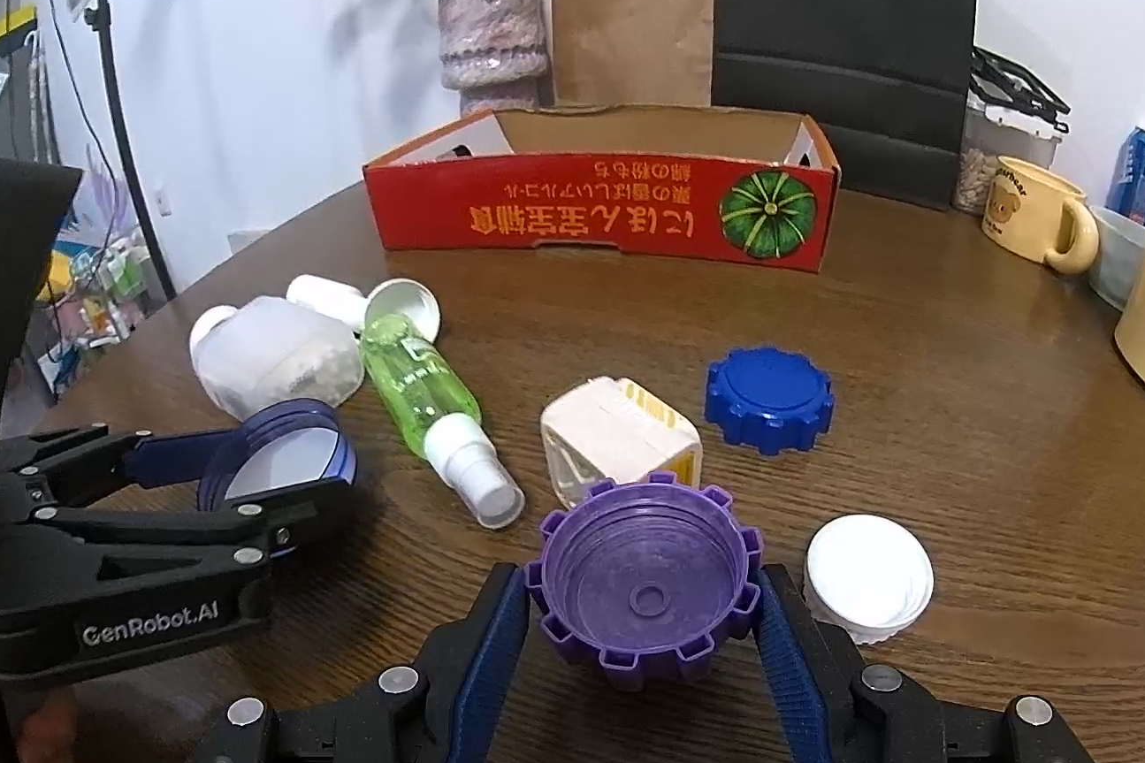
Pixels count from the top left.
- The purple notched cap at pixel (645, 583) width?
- 4.9 cm
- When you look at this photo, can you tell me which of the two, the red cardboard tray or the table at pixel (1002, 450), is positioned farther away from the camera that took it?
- the red cardboard tray
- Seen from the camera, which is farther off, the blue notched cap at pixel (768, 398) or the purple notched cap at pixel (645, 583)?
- the blue notched cap
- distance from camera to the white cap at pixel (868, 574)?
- 14.5 cm
